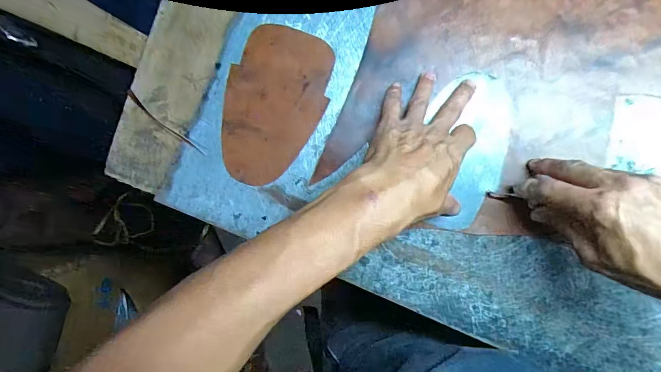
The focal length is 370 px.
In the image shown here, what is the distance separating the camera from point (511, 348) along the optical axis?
362mm

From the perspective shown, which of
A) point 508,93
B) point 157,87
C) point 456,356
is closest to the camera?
point 456,356

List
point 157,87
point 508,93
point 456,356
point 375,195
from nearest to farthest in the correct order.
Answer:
point 375,195
point 456,356
point 508,93
point 157,87

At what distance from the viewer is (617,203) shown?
0.262 metres

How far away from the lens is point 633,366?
13.80 inches

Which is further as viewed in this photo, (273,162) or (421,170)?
(273,162)

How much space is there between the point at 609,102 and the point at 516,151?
0.094 m

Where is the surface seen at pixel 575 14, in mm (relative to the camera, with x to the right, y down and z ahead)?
(235, -165, 359)

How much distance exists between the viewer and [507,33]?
36.6 centimetres

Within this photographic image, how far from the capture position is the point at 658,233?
0.825 feet

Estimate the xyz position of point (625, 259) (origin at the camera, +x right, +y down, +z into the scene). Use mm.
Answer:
(206, 51, 261)

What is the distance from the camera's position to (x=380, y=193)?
25.4 cm

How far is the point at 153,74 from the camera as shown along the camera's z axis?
411 mm

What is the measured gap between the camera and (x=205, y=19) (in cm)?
39.8

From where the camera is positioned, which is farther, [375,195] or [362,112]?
[362,112]

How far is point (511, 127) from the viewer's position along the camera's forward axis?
366 millimetres

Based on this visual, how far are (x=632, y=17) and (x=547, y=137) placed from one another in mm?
134

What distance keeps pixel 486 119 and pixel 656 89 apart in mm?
153

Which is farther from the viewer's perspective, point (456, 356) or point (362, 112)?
point (362, 112)

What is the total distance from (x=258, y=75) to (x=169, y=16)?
0.123 m

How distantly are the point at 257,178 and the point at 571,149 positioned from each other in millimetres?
314

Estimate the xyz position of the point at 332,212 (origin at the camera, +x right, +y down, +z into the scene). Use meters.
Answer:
(0.001, 0.018, 0.247)

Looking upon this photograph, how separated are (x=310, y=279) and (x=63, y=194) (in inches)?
7.38
